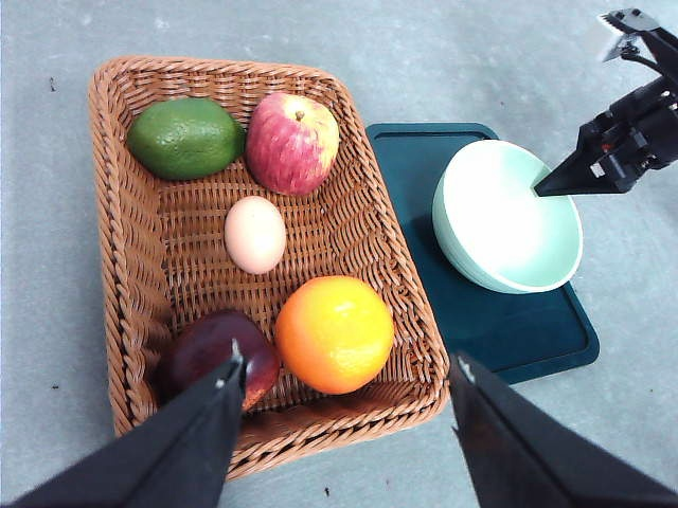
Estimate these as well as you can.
Query: How far is the point at (x=104, y=23) from where the picture was taken? Measure in inches.
Result: The camera is 17.7 inches from the point at (x=104, y=23).
Query: How far is the egg @ (x=255, y=234) from where the picture was taken? Measure in inches.
Result: The camera is 13.2 inches from the egg @ (x=255, y=234).
Query: How far is the point at (x=189, y=46) from where the picture was taken? Measure in inches.
Result: The camera is 18.4 inches from the point at (x=189, y=46).
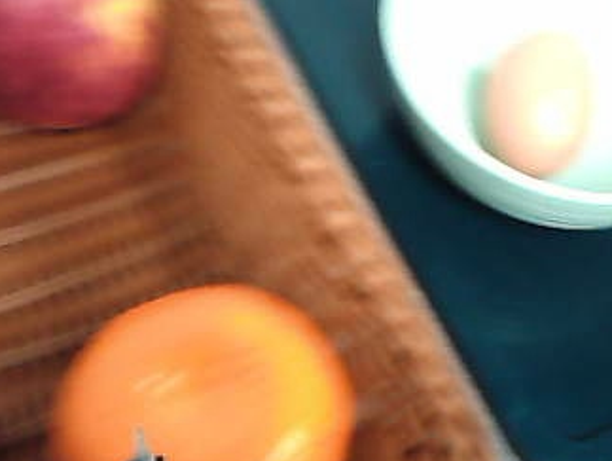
Query: How far is the basket @ (x=256, y=196) from where the picture was taken? Measure in inches.
Result: The camera is 11.3 inches from the basket @ (x=256, y=196).
Query: How far is the egg @ (x=539, y=101) from where the picture was taken? Measure in inches.
Result: The camera is 13.4 inches from the egg @ (x=539, y=101).
Query: How far is the point at (x=531, y=44) from where the picture was taken? Measure in inches.
Result: The camera is 13.8 inches from the point at (x=531, y=44).
